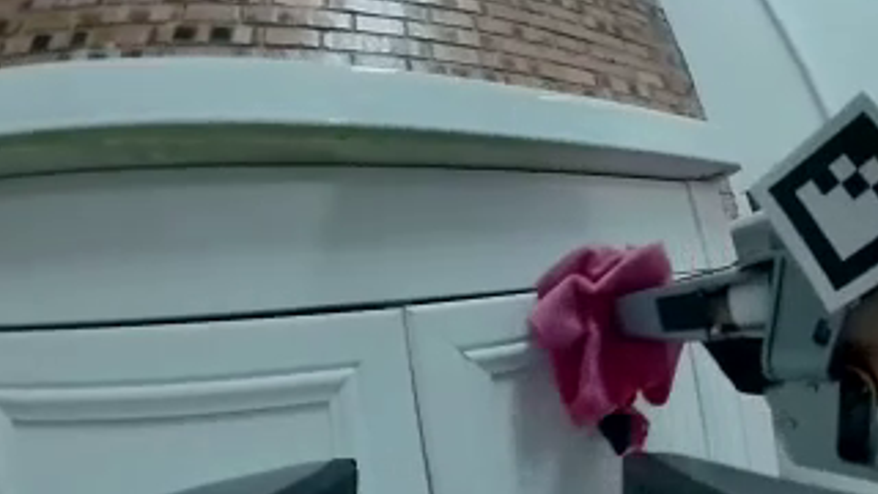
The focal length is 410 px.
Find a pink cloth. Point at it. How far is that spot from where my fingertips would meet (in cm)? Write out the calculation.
Where the fingertips would meet: pixel (507, 433), depth ≈ 11.0 cm
Pink cloth: pixel (602, 369), depth ≈ 24.5 cm
Ahead = object depth - fingertip depth = 24.5 - 11.0 = 13.5 cm
Right of the fingertips ≈ 6.8 cm
Down from the fingertips ≈ 2.5 cm
Total distance = √(ahead² + right² + down²) = √(13.5² + 6.8² + 2.5²) = 15.3 cm
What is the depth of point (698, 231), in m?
0.379
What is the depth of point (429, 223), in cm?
27.7
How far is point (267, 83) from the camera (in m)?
0.218
